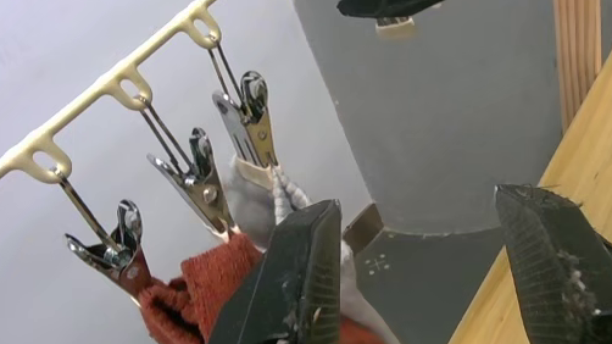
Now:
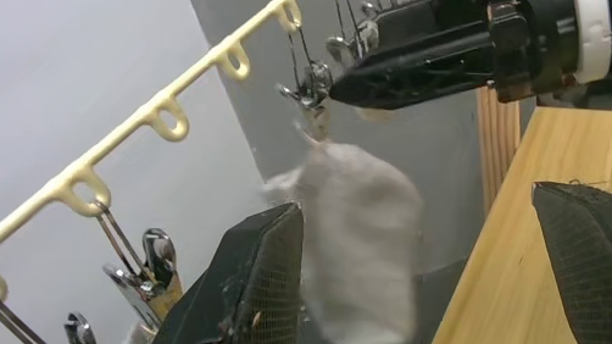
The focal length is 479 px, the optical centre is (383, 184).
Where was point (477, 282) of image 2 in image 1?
hidden
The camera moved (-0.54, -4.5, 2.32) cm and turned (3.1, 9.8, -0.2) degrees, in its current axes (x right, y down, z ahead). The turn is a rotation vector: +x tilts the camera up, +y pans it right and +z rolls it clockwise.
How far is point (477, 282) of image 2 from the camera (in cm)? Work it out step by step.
In image 1: hidden, so can't triangulate
Estimated depth ≈ 38.8 cm
